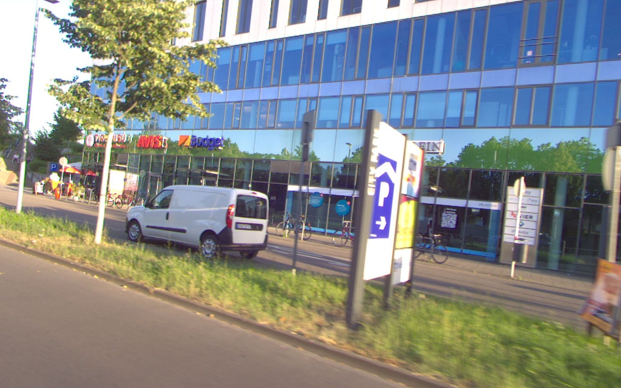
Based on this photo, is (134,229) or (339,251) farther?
(339,251)

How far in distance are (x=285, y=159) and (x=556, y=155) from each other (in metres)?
12.9

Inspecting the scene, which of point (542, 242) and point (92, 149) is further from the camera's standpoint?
point (92, 149)

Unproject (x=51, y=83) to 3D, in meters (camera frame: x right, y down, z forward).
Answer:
(-6.77, -2.76, 10.12)

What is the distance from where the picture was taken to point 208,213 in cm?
997

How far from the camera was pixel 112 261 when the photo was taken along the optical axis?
7.28m

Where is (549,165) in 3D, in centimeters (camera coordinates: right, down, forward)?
(947, -106, 1601)

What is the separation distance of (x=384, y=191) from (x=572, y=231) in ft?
43.1

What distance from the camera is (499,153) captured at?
16.9 metres

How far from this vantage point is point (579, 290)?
12106 millimetres

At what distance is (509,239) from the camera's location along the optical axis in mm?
15968

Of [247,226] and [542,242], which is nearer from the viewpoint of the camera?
[247,226]

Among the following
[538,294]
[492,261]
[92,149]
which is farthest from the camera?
[92,149]

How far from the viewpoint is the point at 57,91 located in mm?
8899

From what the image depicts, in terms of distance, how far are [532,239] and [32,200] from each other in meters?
29.2

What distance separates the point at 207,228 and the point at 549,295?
928cm

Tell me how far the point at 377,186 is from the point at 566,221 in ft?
43.8

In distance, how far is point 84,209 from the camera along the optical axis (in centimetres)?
2295

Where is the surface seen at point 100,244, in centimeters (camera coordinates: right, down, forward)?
(-499, 116, 907)

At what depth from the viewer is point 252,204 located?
11237 mm

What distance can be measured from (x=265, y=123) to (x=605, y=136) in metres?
19.0

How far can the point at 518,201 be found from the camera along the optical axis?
1594 cm

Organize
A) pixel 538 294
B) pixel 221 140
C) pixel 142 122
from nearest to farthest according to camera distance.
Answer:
pixel 142 122 < pixel 538 294 < pixel 221 140
